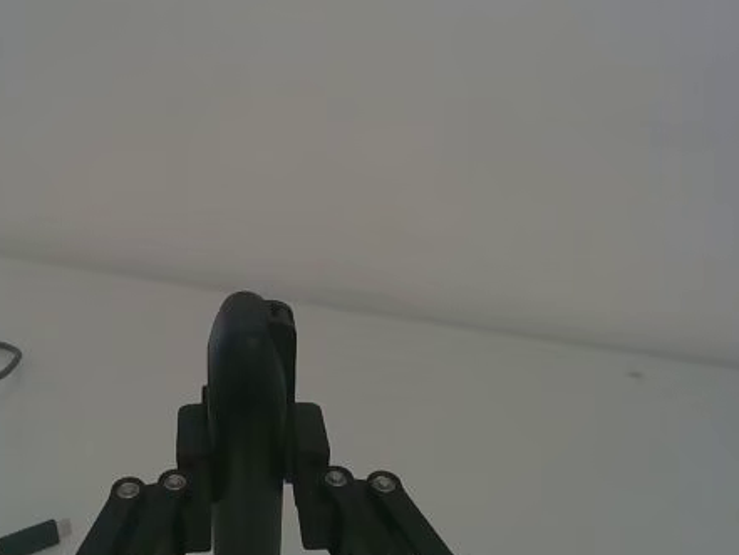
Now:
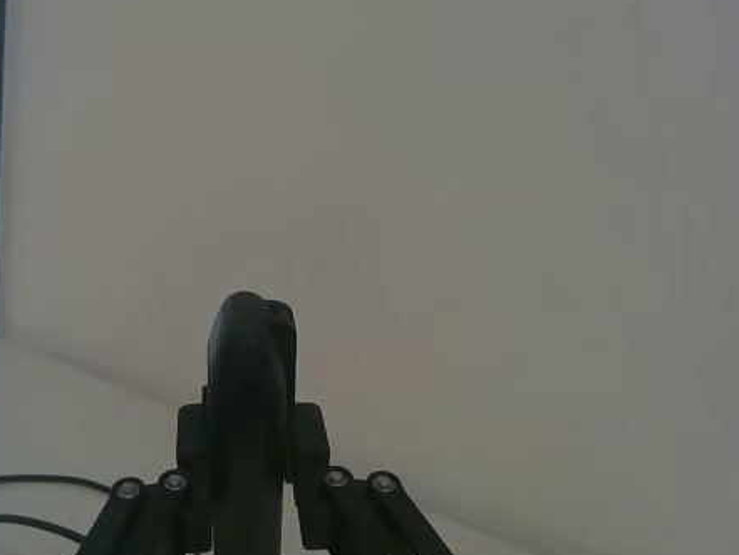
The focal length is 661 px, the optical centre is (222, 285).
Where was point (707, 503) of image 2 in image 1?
[460, 229]
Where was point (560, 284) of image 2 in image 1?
[323, 56]
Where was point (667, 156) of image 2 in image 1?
out of view
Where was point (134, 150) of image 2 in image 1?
out of view
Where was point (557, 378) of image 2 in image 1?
[333, 146]
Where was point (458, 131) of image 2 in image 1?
out of view
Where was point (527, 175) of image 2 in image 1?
out of view
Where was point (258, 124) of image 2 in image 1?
out of view
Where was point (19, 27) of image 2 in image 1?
out of view
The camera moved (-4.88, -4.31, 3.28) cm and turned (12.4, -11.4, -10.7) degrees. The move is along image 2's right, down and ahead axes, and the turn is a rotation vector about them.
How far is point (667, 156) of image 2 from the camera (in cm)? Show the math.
Same point in image 1: out of view, so can't triangulate
Depth ≈ 46.8 cm
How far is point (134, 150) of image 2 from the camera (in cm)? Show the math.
Same point in image 1: out of view, so can't triangulate
Depth ≈ 73.8 cm
